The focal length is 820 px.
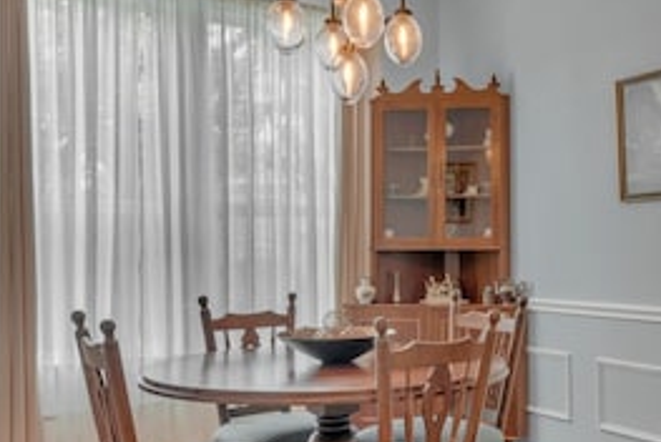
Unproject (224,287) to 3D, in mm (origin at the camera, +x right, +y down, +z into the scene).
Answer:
(-519, 357, 4543)

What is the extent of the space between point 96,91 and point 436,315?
6.48 feet

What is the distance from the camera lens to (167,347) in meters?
4.43

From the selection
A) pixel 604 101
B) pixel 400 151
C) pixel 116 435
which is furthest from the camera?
pixel 400 151

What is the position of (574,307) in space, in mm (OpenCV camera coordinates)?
(1245, 444, 4067)

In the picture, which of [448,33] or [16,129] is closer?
[16,129]

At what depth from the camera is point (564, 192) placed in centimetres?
416

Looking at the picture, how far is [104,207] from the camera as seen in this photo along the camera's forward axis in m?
4.35

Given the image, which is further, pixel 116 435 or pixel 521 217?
pixel 521 217

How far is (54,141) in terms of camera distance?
4.28 metres

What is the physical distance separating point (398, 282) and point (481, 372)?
244 cm

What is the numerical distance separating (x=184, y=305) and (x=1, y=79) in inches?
51.4

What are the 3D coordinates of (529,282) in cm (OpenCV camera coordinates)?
(109, 34, 443)

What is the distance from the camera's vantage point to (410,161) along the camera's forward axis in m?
4.73

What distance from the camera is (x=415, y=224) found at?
15.5 ft

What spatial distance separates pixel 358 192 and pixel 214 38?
1102 millimetres

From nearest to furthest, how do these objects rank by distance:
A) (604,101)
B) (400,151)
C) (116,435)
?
1. (116,435)
2. (604,101)
3. (400,151)

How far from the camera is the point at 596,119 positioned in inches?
155

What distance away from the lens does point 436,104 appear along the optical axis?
4662 mm

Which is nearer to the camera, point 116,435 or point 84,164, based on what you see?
point 116,435

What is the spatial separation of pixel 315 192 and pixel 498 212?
104 centimetres

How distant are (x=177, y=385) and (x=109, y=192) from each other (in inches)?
74.8

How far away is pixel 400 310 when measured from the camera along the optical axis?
4502 mm
